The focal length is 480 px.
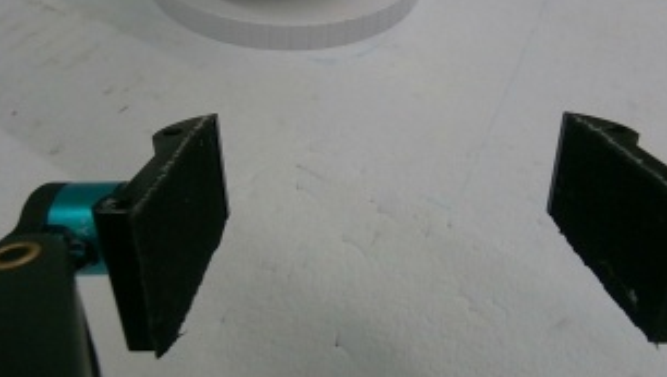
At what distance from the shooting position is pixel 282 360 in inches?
5.84

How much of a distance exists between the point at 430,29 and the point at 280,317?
0.600 ft

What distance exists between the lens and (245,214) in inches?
7.07

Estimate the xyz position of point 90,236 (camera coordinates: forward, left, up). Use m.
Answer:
(0.081, 0.040, -0.008)

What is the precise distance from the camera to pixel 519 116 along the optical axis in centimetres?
22.1

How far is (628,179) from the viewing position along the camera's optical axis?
84 millimetres

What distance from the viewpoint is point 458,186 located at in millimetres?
194

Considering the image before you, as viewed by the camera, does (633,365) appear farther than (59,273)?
Yes

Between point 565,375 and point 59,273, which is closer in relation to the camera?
point 59,273

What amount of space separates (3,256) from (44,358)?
0.025m

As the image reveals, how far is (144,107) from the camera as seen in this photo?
211mm

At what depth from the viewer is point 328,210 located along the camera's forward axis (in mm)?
183

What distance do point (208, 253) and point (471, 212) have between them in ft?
0.384

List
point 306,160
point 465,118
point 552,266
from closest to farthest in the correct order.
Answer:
point 552,266
point 306,160
point 465,118

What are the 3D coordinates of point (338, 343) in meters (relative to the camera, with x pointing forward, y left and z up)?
(0.152, -0.002, -0.049)

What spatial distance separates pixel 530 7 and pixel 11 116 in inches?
11.08

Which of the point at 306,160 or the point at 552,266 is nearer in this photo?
the point at 552,266

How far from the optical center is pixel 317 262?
0.169 meters

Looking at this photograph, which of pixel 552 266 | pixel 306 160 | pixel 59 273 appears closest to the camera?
pixel 59 273

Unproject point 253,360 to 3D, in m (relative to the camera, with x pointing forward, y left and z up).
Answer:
(0.148, 0.024, -0.053)

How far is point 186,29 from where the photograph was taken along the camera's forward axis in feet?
0.812

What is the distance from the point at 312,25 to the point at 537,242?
0.482 feet

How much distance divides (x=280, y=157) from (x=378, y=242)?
2.17 inches
